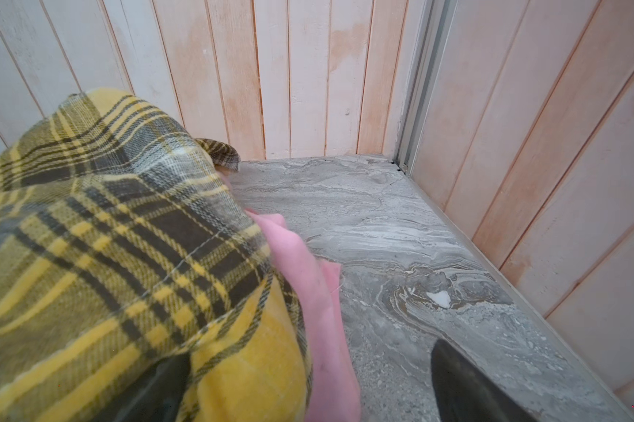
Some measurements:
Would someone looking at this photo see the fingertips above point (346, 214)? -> no
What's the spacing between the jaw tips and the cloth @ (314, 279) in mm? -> approximately 55mm
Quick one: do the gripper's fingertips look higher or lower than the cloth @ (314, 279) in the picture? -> lower
